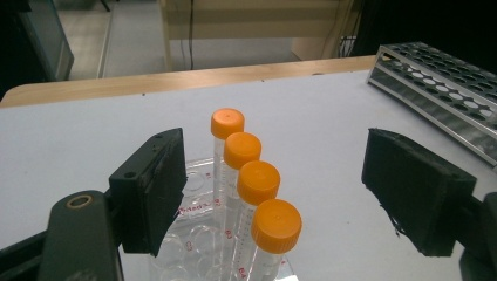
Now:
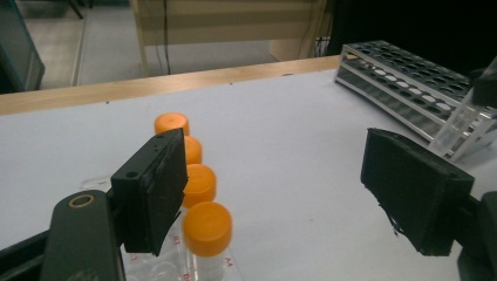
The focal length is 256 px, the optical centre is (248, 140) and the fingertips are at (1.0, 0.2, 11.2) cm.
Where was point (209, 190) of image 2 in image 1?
[275, 186]
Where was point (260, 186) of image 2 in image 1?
[296, 185]
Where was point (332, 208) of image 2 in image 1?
[368, 212]
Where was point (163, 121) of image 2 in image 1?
[220, 116]
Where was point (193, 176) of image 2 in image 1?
[257, 173]
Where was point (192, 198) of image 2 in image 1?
[257, 195]
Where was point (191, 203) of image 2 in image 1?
[256, 199]
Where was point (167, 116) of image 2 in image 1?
[223, 111]
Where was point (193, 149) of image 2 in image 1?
[251, 145]
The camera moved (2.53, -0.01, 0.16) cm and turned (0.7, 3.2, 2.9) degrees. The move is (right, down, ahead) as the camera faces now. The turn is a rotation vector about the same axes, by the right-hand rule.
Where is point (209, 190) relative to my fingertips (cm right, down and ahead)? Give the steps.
In image 1: (275, 186)
Lens distortion: small
Corrected for the turn = (275, 186) rotated by (-0.7, -3.2, -2.9) degrees = (263, 188)
Disparity in x = 263 - 209 = 54 px
Pixels from centre = 263 - 248 = 15 px
Depth = (focal length * move right - pixels from centre * move ahead) / disparity = (256 * 2.53 - 15 * 0.16) / 54 = (647.68 - 2.4) / 54 = 645.28 / 54 = 11.9 cm
Right of the camera = (x - centre x) * depth / focal length = (209 - 248) * 11.9 / 256 = -1.8 cm
Down from the camera = (y - centre y) * depth / focal length = (190 - 140) * 11.9 / 256 = 2.3 cm
Offset = (right, down, depth) - fingertips = (-1.8, 2.3, 11.9) - (1.0, 0.2, 11.2) = (-2.8, 2.1, 0.7) cm
Between the fingers? no
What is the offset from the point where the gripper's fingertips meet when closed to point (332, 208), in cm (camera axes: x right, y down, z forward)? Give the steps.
In image 1: (368, 212)
Lens distortion: small
Corrected for the turn = (368, 212) rotated by (-0.7, -3.2, -2.9) degrees = (355, 208)
Disparity in x = 355 - 332 = 23 px
Pixels from centre = 355 - 248 = 107 px
Depth = (focal length * move right - pixels from centre * move ahead) / disparity = (256 * 2.53 - 107 * 0.16) / 23 = (647.68 - 17.12) / 23 = 630.56 / 23 = 27.4 cm
Right of the camera = (x - centre x) * depth / focal length = (332 - 248) * 27.4 / 256 = 9.0 cm
Down from the camera = (y - centre y) * depth / focal length = (208 - 140) * 27.4 / 256 = 7.3 cm
Offset = (right, down, depth) - fingertips = (9.0, 7.3, 27.4) - (1.0, 0.2, 11.2) = (8.0, 7.1, 16.2) cm
Between the fingers? no
